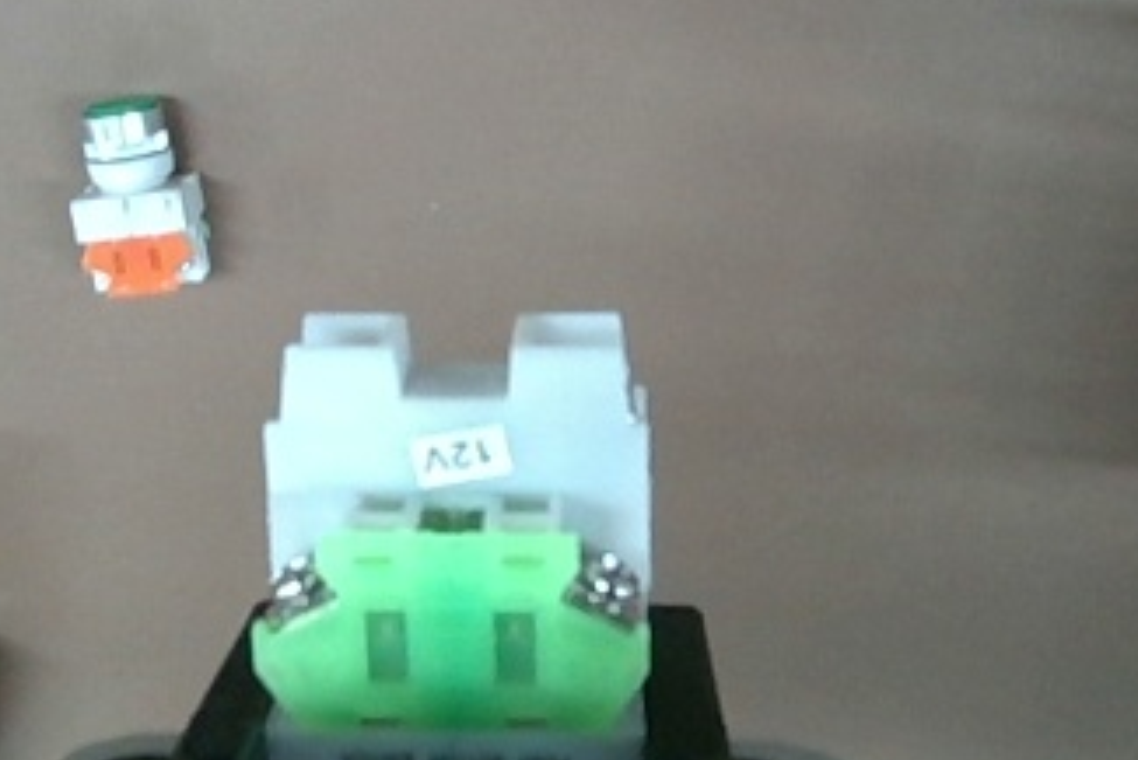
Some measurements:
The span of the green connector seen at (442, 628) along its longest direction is 0.037 m.
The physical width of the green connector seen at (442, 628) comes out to 0.021 m.
